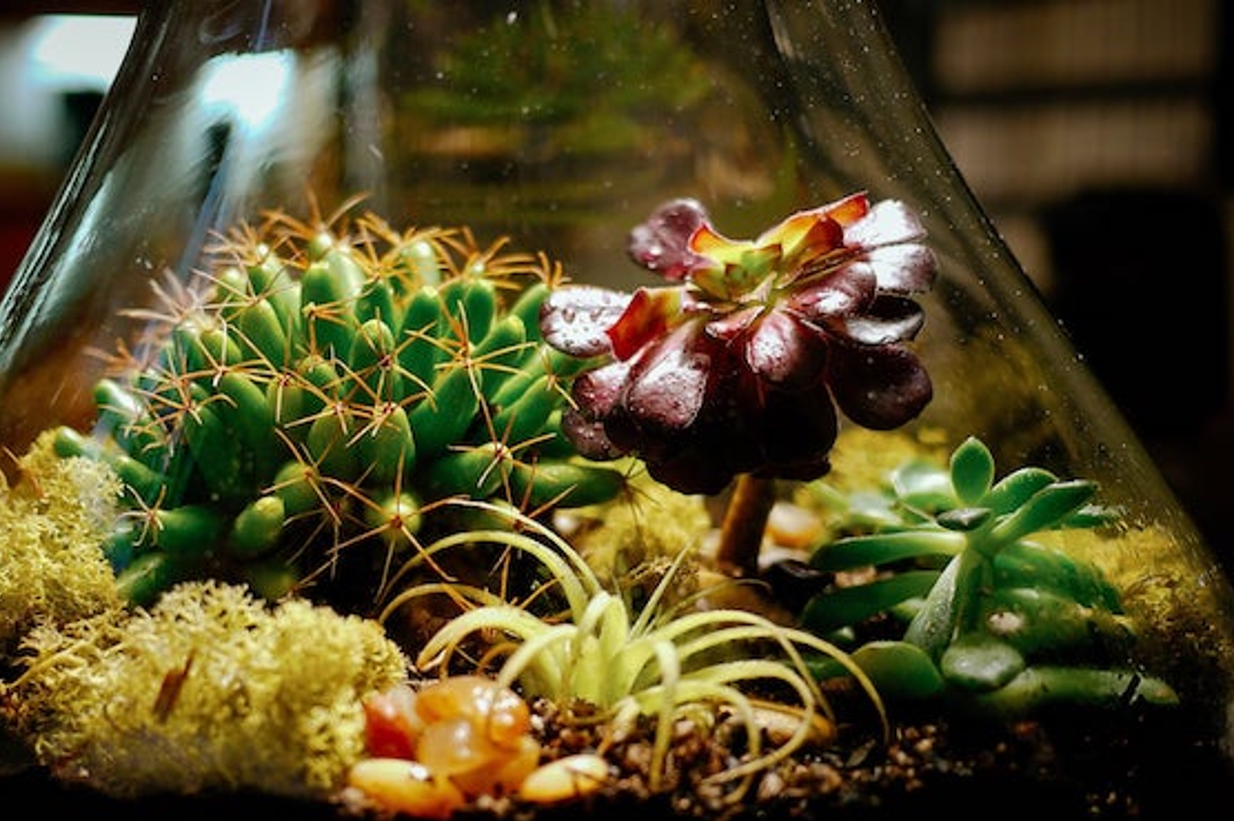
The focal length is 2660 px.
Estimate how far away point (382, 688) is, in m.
0.394
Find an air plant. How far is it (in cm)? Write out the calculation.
Pixel: (631, 651)
Endpoints: (400, 593), (880, 708)
Apparent span = √((880 − 400)² + (708 − 593)²) = 494 px
True span ≈ 7.4 cm
Distance = focal length × true span / apparent span = 2660 × 7.4 / 494 = 39.8 cm
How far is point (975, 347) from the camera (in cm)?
42.6
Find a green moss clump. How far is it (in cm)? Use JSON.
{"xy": [203, 693], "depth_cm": 38.2}
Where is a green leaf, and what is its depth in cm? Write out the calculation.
Pixel: (886, 549)
Endpoints: (811, 560), (966, 540)
Apparent span = √((966 − 811)² + (560 − 540)²) = 156 px
True span ≈ 2.5 cm
Distance = focal length × true span / apparent span = 2660 × 2.5 / 156 = 42.6 cm
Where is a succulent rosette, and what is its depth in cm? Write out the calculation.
Pixel: (751, 345)
Endpoints: (573, 398), (928, 287)
Apparent span = √((928 − 573)² + (398 − 287)²) = 372 px
True span ≈ 5.7 cm
Distance = focal length × true span / apparent span = 2660 × 5.7 / 372 = 40.8 cm
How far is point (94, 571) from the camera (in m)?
0.409
